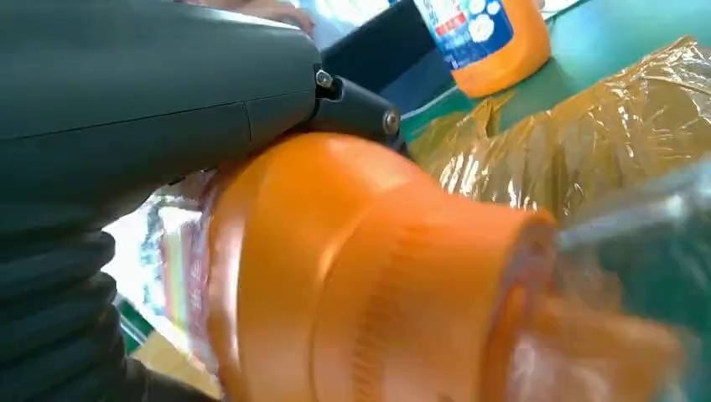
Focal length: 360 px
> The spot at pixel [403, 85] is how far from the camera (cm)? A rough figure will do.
44 centimeters
